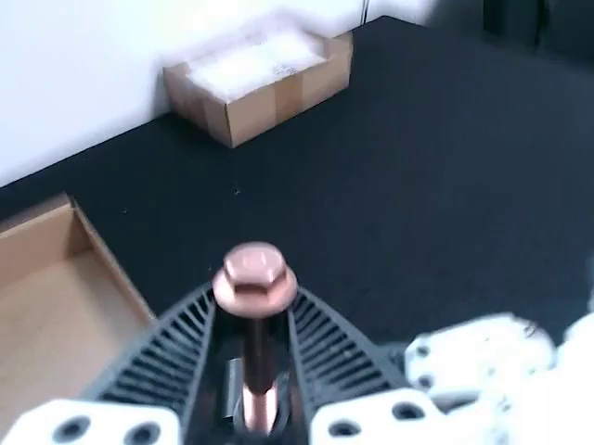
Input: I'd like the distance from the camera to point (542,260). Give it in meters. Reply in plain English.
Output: Along the camera's viewing axis, point (542,260) is 0.347 m out.
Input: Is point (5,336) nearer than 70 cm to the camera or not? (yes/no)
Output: Yes.
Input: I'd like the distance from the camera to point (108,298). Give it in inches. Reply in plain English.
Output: The depth of point (108,298) is 12.9 in.
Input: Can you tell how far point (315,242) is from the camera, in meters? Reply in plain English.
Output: In this image, the depth of point (315,242) is roughly 0.365 m.
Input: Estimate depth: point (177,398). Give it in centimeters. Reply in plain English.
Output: Point (177,398) is at a depth of 8.4 cm.
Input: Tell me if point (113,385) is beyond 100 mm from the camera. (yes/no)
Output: No.
